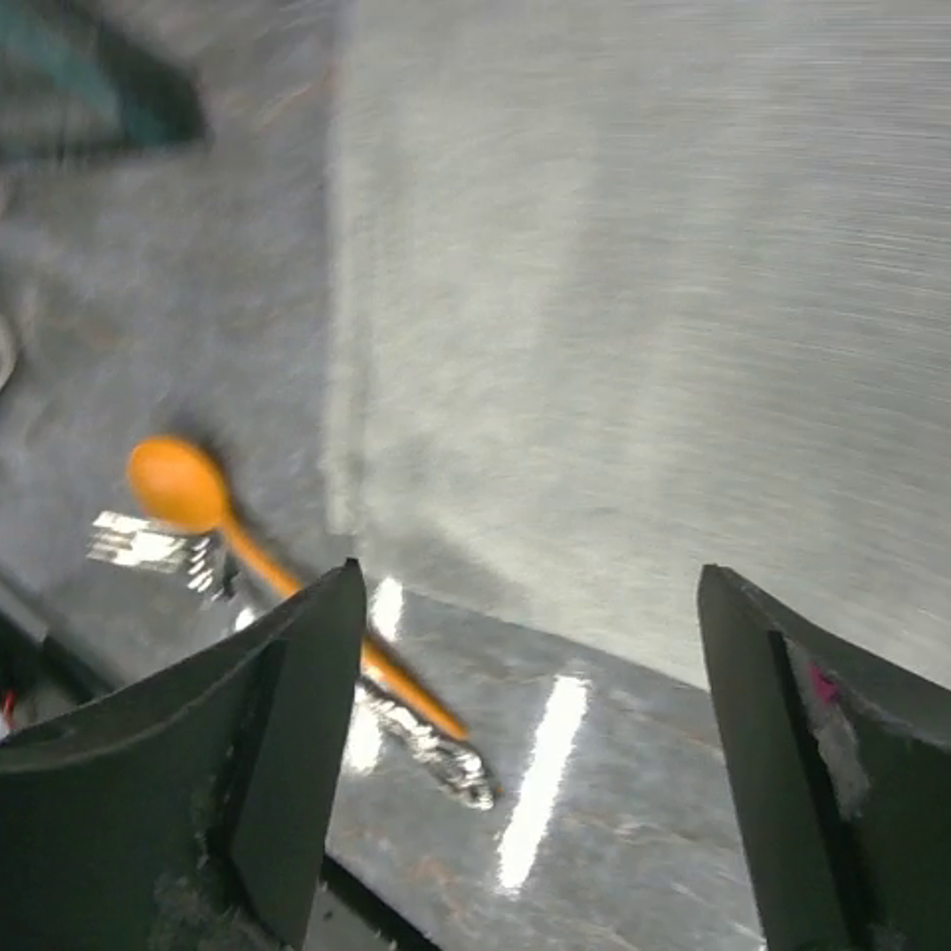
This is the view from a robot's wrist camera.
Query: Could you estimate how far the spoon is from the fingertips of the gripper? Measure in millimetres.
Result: 221 mm
